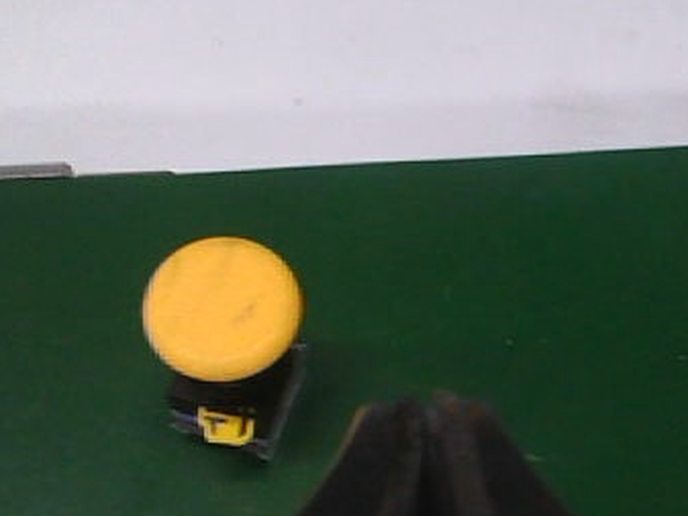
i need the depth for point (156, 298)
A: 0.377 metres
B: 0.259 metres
B: 0.259 metres
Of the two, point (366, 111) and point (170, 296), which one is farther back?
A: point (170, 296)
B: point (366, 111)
B: point (366, 111)
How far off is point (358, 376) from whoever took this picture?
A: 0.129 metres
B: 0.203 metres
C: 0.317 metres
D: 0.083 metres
C: 0.317 metres
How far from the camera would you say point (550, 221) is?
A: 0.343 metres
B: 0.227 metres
A: 0.343 metres
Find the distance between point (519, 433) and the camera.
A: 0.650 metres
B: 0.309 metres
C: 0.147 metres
B: 0.309 metres
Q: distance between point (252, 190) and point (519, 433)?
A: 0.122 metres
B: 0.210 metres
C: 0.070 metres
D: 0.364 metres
A: 0.122 metres
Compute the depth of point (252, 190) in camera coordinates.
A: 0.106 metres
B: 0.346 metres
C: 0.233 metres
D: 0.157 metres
B: 0.346 metres
